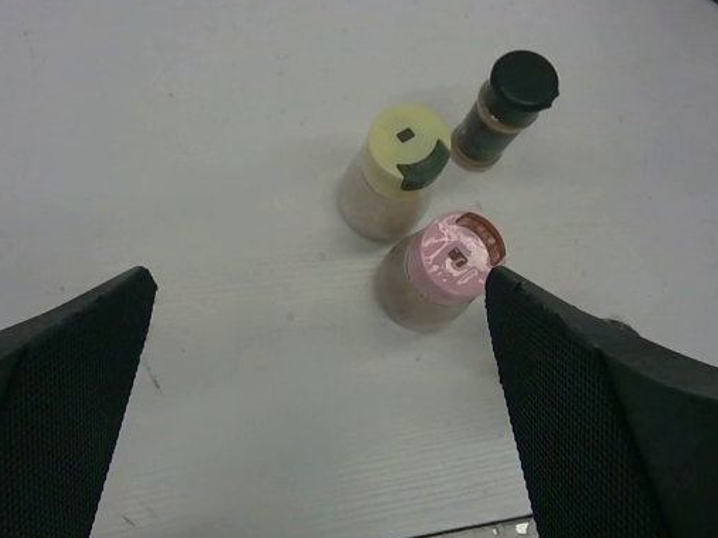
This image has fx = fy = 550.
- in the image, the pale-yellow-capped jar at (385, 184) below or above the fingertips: above
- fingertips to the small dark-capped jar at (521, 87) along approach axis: 0.19 m
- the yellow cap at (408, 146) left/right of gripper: right
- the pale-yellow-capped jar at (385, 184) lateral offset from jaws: right by 0.03 m
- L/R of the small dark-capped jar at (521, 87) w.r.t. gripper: right
